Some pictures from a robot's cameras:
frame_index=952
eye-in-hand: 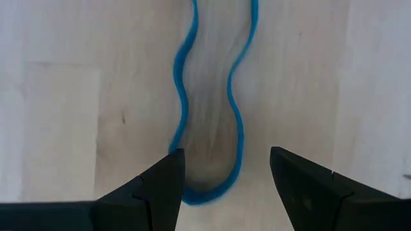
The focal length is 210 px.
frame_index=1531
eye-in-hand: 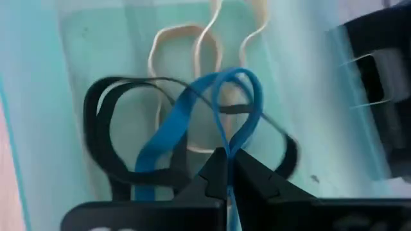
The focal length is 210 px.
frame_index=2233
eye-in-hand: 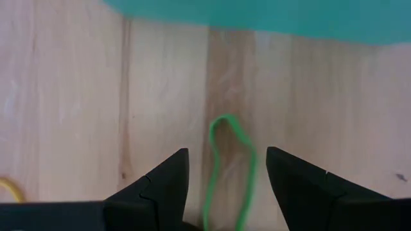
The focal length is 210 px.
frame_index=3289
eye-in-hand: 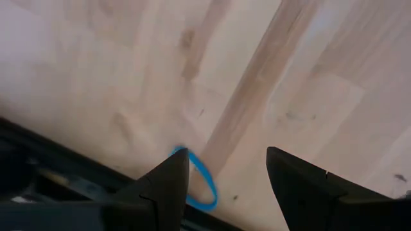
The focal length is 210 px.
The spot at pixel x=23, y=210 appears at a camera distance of 3.5 cm.
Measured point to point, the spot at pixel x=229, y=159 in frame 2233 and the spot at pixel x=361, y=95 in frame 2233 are 8.3 cm apart.
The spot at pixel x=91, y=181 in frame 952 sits 12.5 cm from the camera.
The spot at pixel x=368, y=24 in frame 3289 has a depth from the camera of 14.8 cm.
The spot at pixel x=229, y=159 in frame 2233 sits 11.9 cm from the camera.
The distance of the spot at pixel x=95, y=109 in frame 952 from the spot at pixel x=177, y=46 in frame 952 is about 6.1 cm.
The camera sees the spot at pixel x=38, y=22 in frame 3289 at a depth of 17.6 cm.
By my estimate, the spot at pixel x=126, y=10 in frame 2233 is 11.1 cm from the camera.
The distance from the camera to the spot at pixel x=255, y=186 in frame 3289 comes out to 21.0 cm.
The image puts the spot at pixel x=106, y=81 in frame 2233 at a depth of 11.4 cm.
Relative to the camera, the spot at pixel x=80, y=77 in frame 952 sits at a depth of 12.2 cm.
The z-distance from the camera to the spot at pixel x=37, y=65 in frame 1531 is 13.4 cm.
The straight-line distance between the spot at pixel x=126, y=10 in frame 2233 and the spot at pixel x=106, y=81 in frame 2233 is 4.0 cm.
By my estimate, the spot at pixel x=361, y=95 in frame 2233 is 11.7 cm from the camera.
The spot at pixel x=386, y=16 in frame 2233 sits 11.3 cm from the camera.
